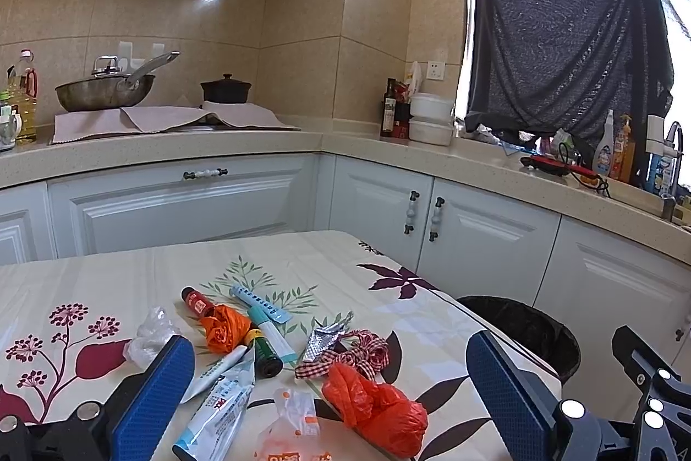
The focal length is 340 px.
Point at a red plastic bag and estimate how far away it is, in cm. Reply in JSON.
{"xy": [393, 422], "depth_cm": 21.5}
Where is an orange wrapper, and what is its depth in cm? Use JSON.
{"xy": [228, 327], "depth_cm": 30.9}
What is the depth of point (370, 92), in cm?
122.4
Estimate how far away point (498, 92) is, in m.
1.163
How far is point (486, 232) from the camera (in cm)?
75.9
